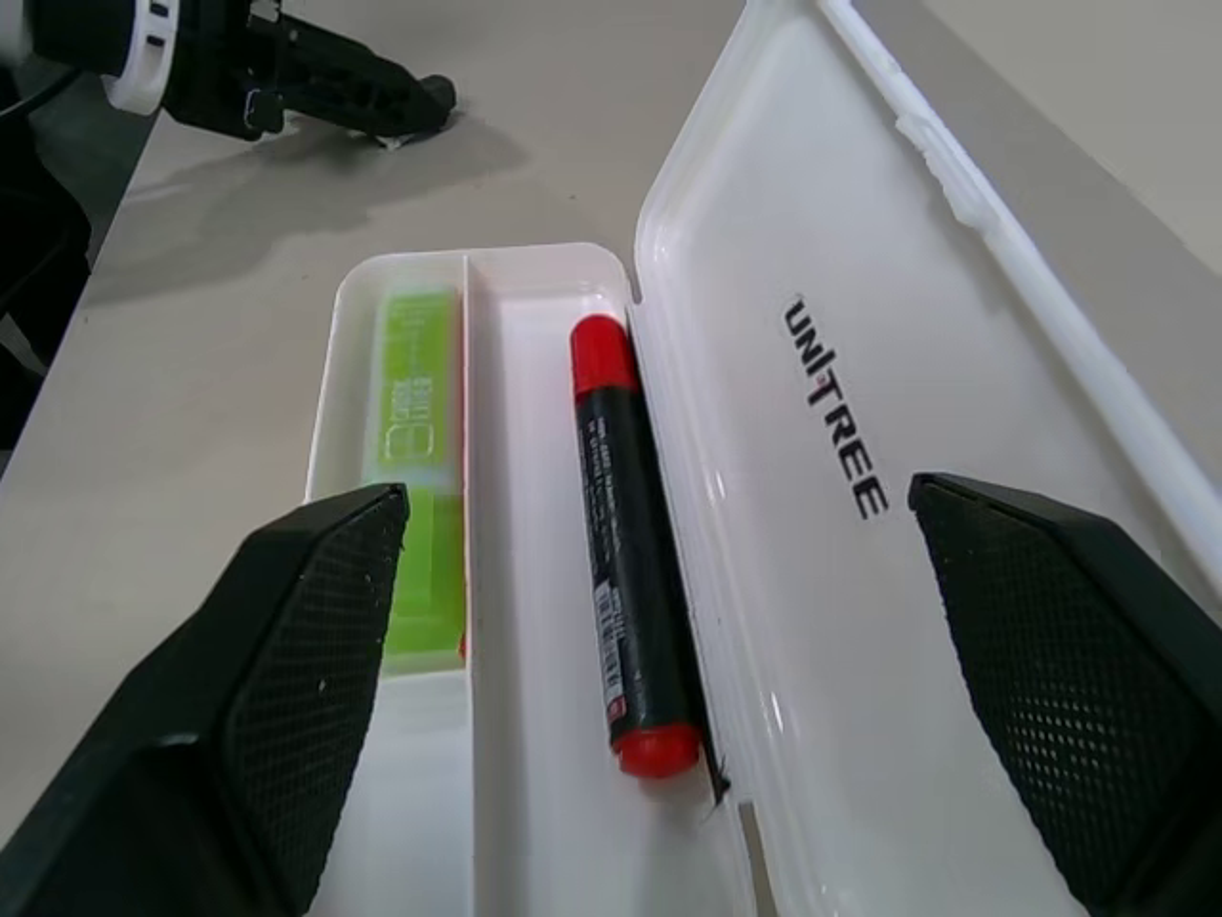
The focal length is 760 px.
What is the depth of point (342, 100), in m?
0.277
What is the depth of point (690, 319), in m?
0.209
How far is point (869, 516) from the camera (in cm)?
13.2
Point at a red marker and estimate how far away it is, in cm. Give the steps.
Pixel: (623, 556)
Endpoints: (591, 551), (671, 540)
Size in the image = sqrt((671 - 591)**2 + (551 - 540)**2) = 81 px
Physical size ~ 1.8 cm
Depth = focal length * physical size / size in the image = 760 * 1.8 / 81 = 16.9 cm
